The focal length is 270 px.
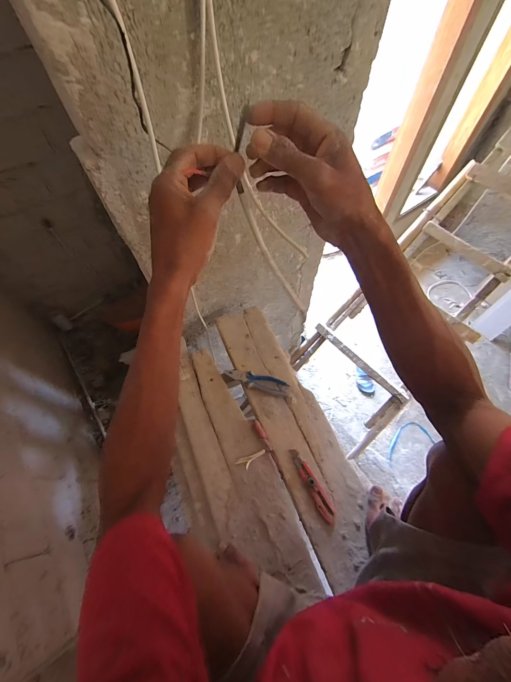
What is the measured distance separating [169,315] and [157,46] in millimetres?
442

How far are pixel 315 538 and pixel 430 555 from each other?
37.7 cm

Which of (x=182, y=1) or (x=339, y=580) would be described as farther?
(x=339, y=580)

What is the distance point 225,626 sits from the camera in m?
0.261

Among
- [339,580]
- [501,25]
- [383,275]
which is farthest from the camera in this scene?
[501,25]

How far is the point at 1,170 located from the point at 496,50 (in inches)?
124.72

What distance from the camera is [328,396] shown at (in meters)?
2.006

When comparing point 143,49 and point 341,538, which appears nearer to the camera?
point 143,49

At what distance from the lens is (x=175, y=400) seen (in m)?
0.303

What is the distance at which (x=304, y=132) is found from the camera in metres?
0.257

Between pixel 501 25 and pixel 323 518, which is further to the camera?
pixel 501 25

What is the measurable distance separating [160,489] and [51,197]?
7.758 feet

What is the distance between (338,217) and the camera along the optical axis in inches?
10.13

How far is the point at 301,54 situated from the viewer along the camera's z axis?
545mm

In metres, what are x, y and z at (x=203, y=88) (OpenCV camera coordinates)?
(-0.089, -0.437, 0.475)

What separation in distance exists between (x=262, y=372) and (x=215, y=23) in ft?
2.381

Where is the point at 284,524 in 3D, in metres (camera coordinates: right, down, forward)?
(0.065, 0.417, 0.620)

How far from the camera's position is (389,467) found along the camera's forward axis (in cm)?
168.9

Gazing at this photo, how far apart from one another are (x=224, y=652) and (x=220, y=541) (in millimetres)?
400

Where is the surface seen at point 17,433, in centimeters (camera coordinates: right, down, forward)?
(-112.5, 43.7, 129.0)

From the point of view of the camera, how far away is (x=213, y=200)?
25.1 centimetres

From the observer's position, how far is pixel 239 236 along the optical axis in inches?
31.25

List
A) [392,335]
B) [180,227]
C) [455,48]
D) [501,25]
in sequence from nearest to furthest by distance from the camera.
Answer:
[180,227] → [392,335] → [455,48] → [501,25]
